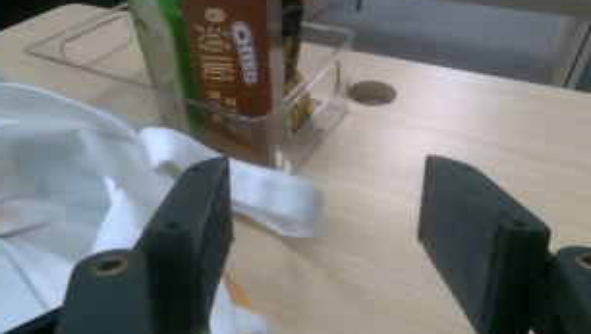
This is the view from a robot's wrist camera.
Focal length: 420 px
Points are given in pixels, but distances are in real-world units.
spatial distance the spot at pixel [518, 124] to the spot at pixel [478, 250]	14.0 inches
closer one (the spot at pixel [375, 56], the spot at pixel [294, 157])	the spot at pixel [294, 157]
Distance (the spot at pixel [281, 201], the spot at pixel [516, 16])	89.7 inches
